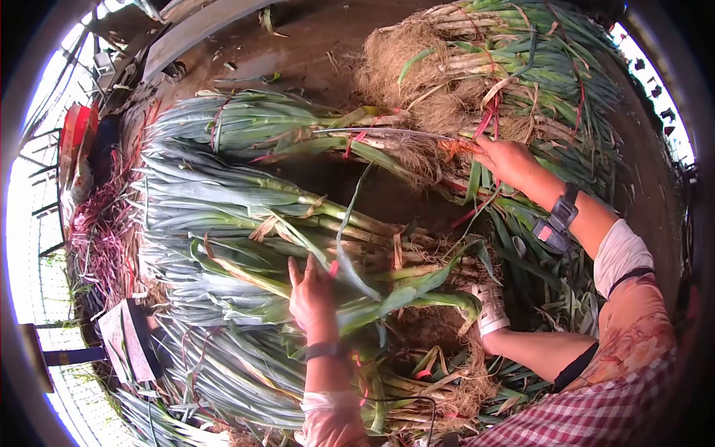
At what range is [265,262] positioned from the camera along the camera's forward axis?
0.410 metres

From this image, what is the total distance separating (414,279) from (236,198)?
37.3 cm

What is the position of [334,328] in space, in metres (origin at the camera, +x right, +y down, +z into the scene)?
(-0.037, 0.156, 0.352)

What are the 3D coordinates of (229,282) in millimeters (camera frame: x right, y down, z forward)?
(-271, 104, 424)

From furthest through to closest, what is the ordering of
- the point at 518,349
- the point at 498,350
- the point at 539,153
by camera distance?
1. the point at 539,153
2. the point at 498,350
3. the point at 518,349

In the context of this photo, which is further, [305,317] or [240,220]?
[240,220]

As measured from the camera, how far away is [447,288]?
43.4 cm

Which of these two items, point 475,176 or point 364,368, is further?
point 475,176

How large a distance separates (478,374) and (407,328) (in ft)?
0.765

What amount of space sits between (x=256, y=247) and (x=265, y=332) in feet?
0.708

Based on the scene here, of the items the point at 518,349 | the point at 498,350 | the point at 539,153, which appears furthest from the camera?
the point at 539,153

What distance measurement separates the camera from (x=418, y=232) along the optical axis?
47.1 cm

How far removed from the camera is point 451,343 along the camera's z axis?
20.74 inches

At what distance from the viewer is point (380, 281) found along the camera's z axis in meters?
0.403

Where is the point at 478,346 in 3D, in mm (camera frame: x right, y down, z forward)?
(320, 300, 491)

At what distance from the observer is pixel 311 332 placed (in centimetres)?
34.9

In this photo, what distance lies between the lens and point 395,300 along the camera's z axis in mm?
390

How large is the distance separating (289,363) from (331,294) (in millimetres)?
212

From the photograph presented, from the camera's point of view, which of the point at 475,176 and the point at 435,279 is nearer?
the point at 435,279

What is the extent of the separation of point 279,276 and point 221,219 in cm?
18.0

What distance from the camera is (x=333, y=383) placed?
280mm

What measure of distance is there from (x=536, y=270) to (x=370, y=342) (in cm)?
54.0

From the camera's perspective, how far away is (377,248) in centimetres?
41.5
